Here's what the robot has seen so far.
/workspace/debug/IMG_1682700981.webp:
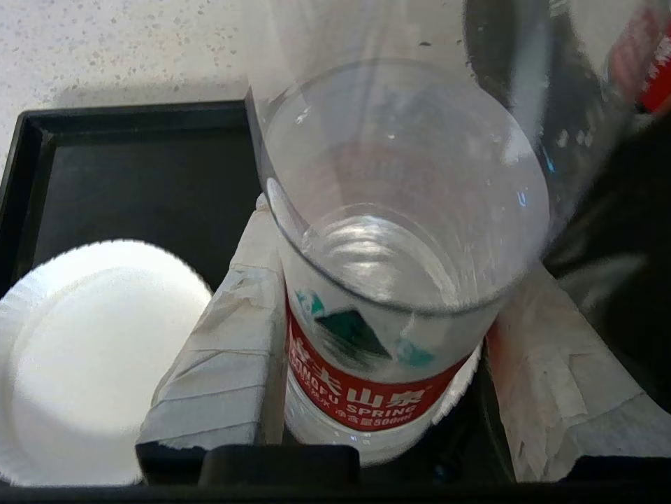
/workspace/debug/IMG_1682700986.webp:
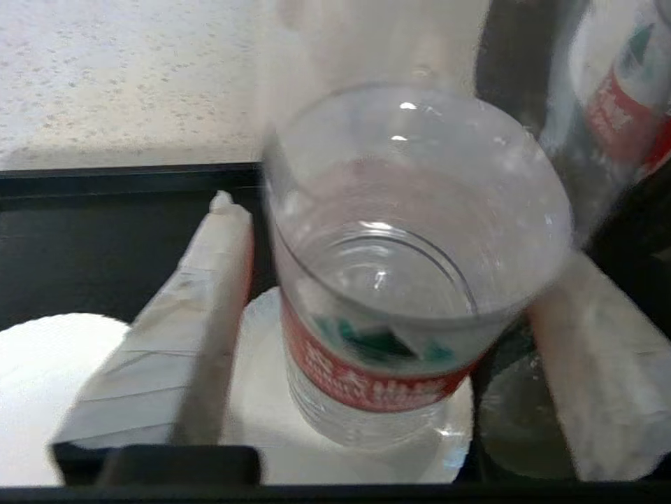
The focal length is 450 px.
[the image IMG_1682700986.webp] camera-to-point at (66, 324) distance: 18 cm.
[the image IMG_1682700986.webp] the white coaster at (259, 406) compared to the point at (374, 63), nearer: The white coaster at (259, 406).
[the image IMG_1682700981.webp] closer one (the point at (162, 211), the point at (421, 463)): The point at (421, 463).
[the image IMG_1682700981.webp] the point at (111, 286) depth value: 20 cm.
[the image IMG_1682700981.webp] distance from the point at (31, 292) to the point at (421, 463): 18 cm.
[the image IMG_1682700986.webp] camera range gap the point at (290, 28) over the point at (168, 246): 11 cm.
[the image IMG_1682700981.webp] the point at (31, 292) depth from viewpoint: 20 cm.
